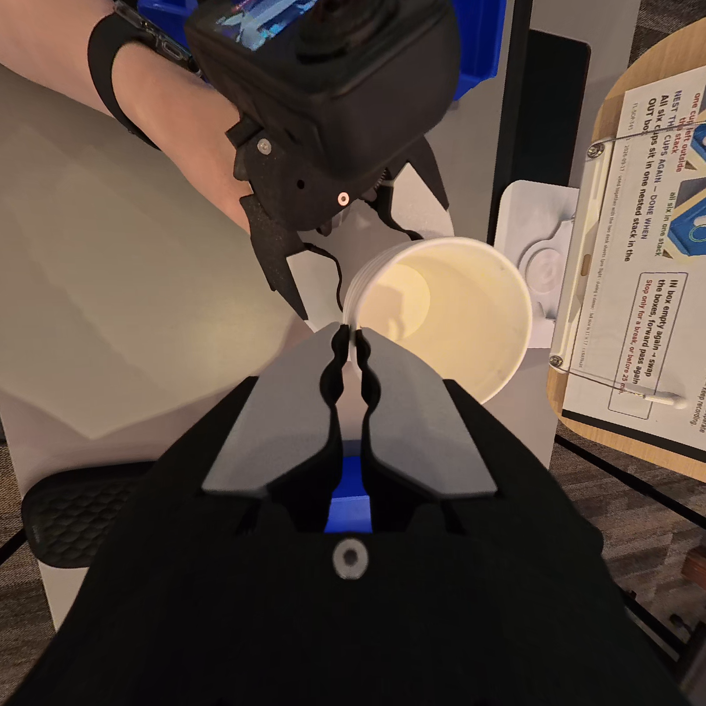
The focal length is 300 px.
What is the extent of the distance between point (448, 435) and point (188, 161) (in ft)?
0.65

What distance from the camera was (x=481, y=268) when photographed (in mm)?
150

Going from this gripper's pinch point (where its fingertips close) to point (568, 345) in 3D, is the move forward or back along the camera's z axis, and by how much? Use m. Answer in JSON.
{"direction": "forward", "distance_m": 0.152}

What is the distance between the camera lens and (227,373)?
14.44 inches

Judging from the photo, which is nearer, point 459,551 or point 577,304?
point 459,551

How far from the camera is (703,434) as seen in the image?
237mm

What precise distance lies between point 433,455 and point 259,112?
0.12 meters

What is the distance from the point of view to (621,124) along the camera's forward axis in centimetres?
24.8

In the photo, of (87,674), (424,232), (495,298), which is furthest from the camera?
(424,232)

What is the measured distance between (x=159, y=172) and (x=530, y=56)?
0.45m

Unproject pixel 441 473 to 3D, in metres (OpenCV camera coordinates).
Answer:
(0.020, 0.027, 0.067)

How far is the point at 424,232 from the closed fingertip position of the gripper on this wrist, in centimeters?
8.8

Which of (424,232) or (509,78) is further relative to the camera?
(509,78)

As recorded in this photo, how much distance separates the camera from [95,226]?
30.3 cm

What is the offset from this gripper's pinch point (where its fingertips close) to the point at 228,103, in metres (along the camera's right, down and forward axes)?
(-0.065, -0.122, 0.013)

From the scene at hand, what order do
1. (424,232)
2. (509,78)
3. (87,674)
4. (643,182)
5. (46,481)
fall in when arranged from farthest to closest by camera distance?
(509,78)
(46,481)
(643,182)
(424,232)
(87,674)

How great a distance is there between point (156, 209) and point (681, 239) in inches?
18.74

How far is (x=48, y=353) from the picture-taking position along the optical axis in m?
0.32

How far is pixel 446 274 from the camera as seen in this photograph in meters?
0.17

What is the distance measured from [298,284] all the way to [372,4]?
117mm

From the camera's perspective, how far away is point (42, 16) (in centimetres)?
17.0

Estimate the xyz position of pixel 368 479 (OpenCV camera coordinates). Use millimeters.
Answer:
(4, 31, 72)

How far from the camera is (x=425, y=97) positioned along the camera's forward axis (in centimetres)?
7.2

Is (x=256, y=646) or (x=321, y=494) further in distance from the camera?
(x=321, y=494)

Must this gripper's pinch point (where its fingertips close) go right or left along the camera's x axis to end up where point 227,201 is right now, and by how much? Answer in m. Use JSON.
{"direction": "left", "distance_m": 0.072}

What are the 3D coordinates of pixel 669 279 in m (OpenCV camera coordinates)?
(0.257, -0.060, 0.241)

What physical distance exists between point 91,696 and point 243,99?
144mm
